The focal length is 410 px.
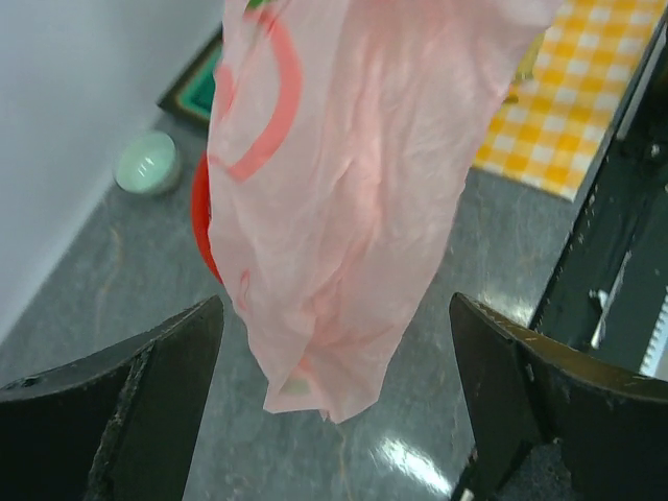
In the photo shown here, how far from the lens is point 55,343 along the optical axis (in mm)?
641

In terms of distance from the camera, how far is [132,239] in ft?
2.20

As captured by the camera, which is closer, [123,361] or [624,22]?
[123,361]

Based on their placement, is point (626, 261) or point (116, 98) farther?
point (116, 98)

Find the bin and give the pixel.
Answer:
(200, 214)

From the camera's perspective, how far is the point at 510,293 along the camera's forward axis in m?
0.51

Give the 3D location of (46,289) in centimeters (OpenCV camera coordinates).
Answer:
(-49.2, 6.3, 67.8)

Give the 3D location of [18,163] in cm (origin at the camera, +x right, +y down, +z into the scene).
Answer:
(-48.0, -13.2, 60.3)

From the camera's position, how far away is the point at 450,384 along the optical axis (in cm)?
49.6

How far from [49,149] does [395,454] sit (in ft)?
2.21

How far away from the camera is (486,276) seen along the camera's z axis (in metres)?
0.53

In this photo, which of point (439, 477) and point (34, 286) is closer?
point (439, 477)

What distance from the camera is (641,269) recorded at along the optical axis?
1.594 ft

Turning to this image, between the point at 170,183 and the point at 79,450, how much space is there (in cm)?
64.1

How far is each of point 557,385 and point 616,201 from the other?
55.2 cm

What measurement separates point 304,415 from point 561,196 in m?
0.44

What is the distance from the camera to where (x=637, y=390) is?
6.5 cm

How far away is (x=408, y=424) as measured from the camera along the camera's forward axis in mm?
492
